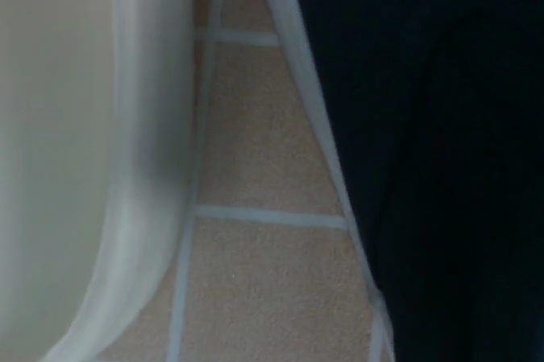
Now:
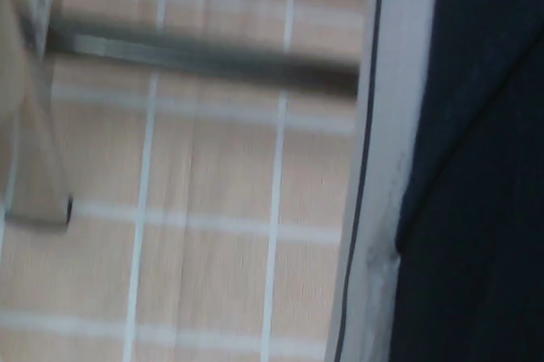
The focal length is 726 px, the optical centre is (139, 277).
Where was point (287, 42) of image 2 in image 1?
out of view
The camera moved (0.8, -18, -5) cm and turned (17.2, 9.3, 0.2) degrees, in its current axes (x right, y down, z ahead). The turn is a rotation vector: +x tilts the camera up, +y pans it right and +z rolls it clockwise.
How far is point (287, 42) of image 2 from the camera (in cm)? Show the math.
Same point in image 1: out of view, so can't triangulate
Depth by eye ≈ 27.7 cm
